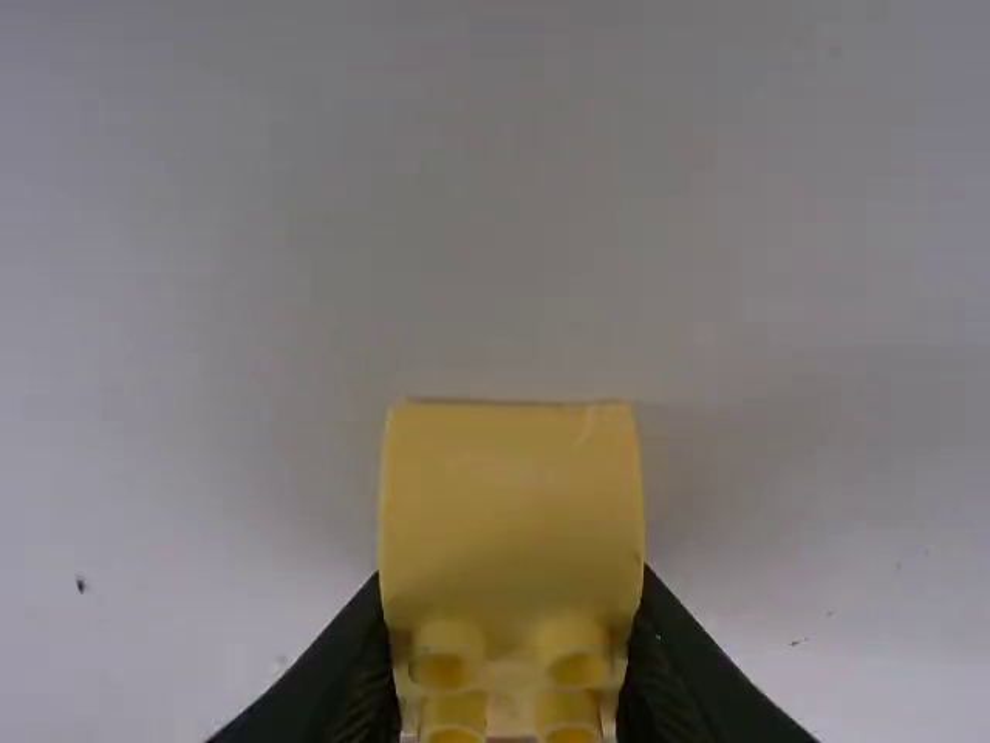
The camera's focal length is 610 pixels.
- Find the gripper-frame vertical offset from the pointing axis to the yellow block @ (511, 513).
- Go 26 millimeters up.
